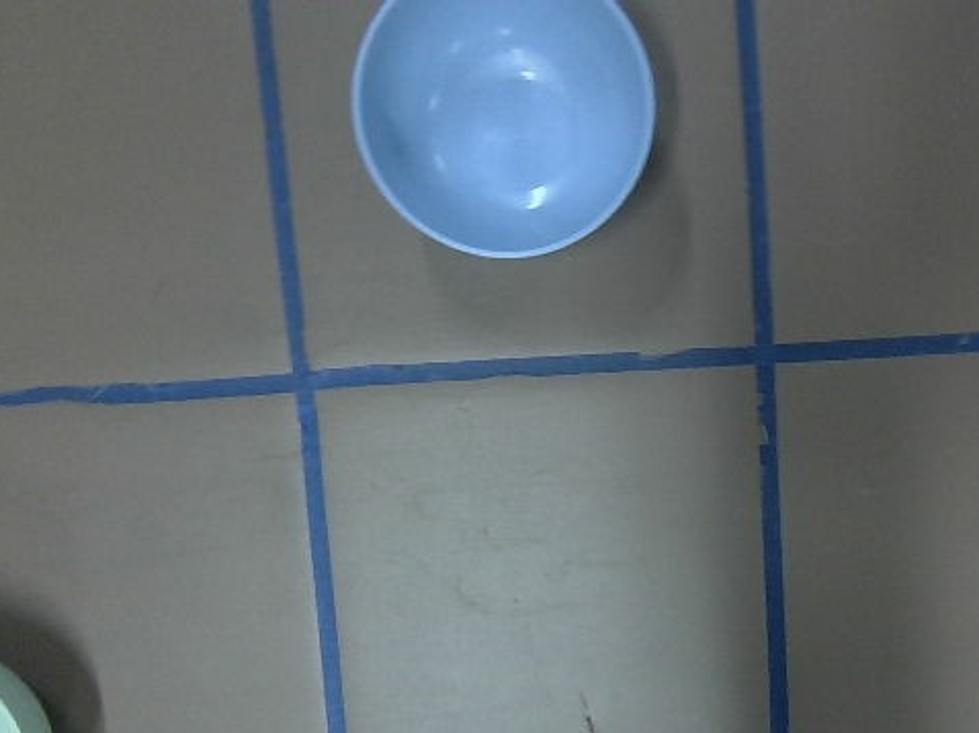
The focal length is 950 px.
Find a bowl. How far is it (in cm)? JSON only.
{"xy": [500, 111], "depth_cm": 47.1}
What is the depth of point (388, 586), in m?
0.51
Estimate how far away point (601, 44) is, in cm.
44.4
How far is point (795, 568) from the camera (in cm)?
50.6
